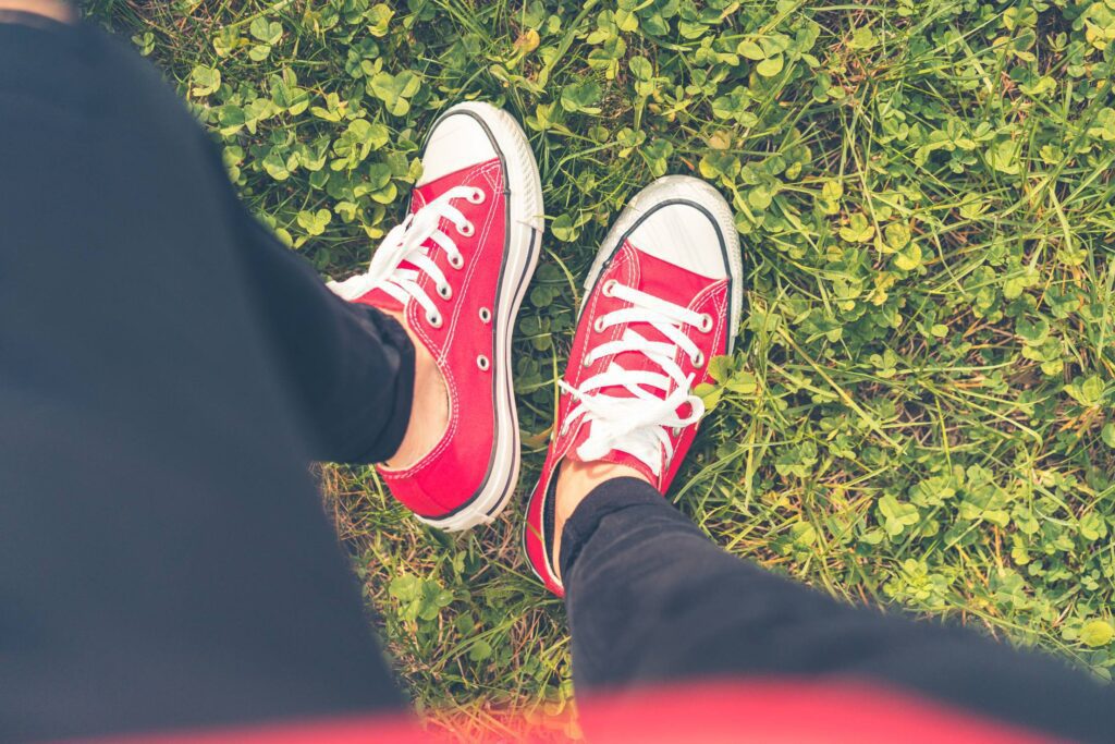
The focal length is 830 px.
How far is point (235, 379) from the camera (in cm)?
29.0
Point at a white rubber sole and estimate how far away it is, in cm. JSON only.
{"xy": [505, 310], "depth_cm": 50.4}
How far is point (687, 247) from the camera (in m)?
0.511
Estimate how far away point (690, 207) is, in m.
0.504
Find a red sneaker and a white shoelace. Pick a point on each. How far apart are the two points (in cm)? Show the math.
Red sneaker: pixel (463, 304), depth ≈ 49.4 cm
White shoelace: pixel (644, 404), depth ≈ 50.0 cm
Gap across the image ≈ 12.3 cm
Depth gap = 50.0 - 49.4 = 0.6 cm
Distance = √(gap across the image² + depth gap²) = √(12.3² + 0.6²) = 12.3 cm
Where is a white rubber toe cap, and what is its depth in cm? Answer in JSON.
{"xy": [683, 233], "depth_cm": 50.9}
